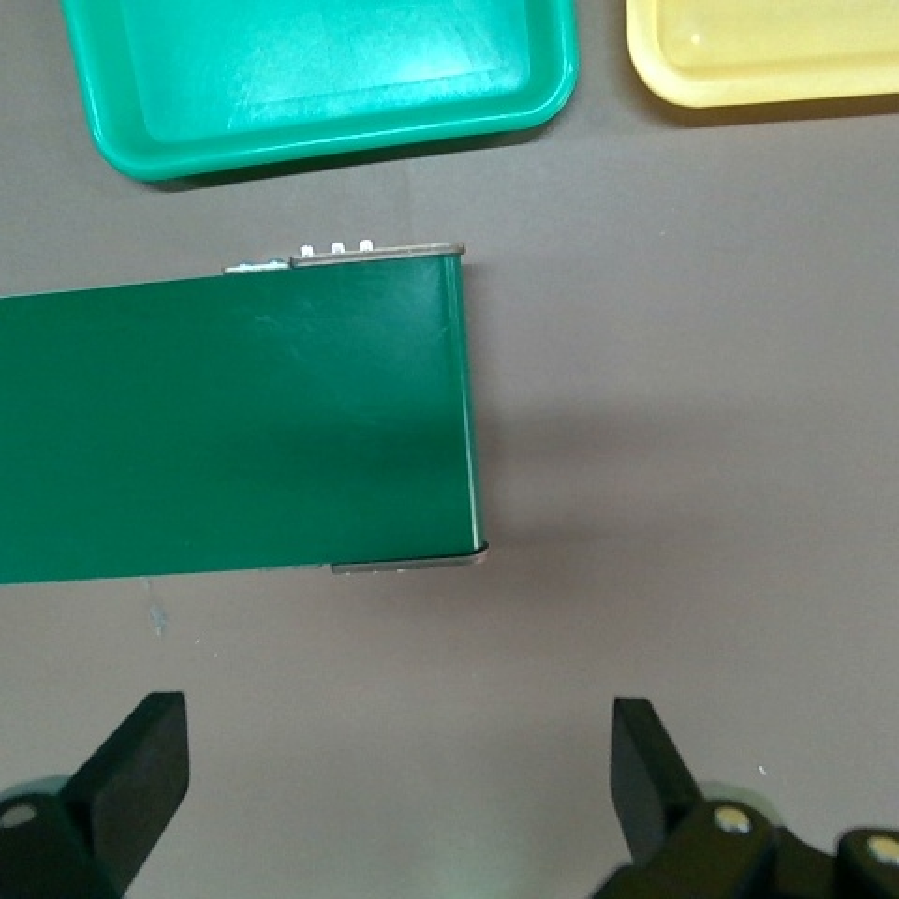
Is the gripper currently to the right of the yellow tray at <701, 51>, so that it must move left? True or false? False.
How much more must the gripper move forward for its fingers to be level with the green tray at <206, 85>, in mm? The forward offset of the green tray at <206, 85> from the gripper's fingertips along the gripper's pointing direction is 253 mm.
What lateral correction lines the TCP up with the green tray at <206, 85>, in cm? The left/right displacement of the green tray at <206, 85> relative to the tool tip is 12.0 cm to the left.
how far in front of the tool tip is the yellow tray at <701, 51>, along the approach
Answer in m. The gripper's remaining advance to be level with the yellow tray at <701, 51> is 0.239 m.
